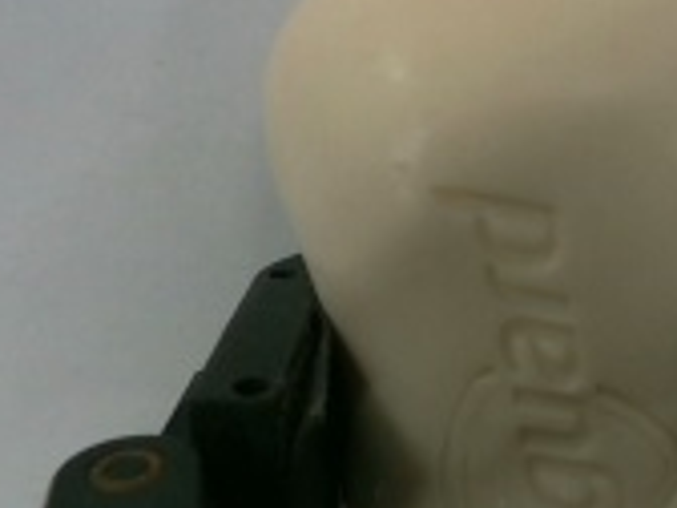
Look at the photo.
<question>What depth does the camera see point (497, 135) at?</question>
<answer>It's 6.9 cm away.</answer>
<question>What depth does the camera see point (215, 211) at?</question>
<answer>It's 10.6 cm away.</answer>
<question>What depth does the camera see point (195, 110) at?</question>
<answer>It's 10.3 cm away.</answer>
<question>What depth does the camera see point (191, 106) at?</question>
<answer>It's 10.3 cm away.</answer>
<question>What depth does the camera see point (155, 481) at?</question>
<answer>It's 6.6 cm away.</answer>
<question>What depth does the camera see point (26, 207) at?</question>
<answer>It's 10.8 cm away.</answer>
